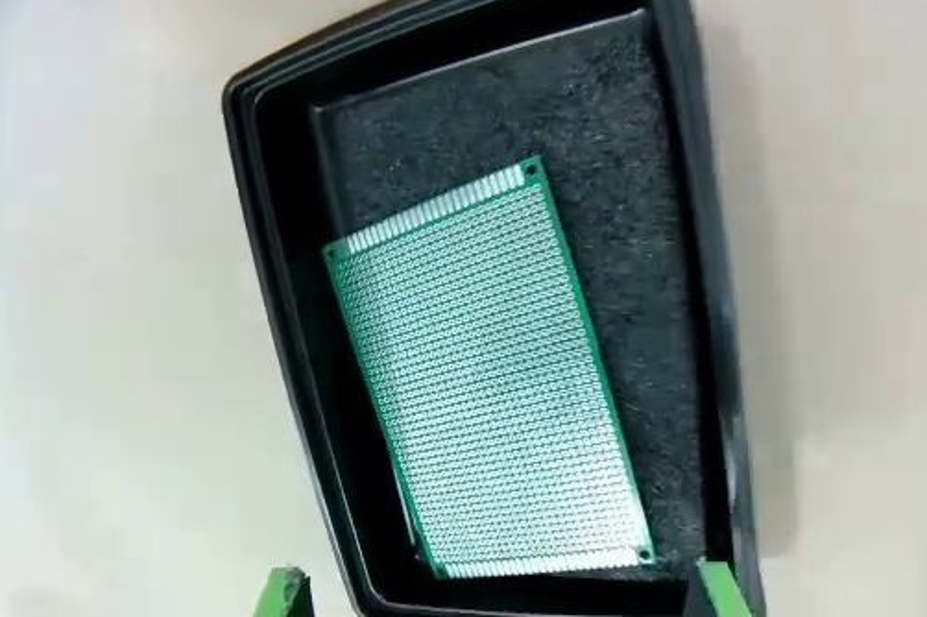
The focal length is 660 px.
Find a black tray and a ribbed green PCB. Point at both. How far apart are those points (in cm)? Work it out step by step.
Black tray: at (337, 150), depth ≈ 19.8 cm
Ribbed green PCB: at (460, 292), depth ≈ 19.1 cm
Gap across the image ≈ 6.2 cm
Depth gap = 19.8 - 19.1 = 0.7 cm
Distance = sqrt(gap across the image^2 + depth gap^2) = sqrt(6.2^2 + 0.7^2) = 6.2 cm
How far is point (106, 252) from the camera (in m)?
0.28
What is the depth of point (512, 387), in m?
0.19
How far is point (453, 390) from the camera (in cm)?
20.2
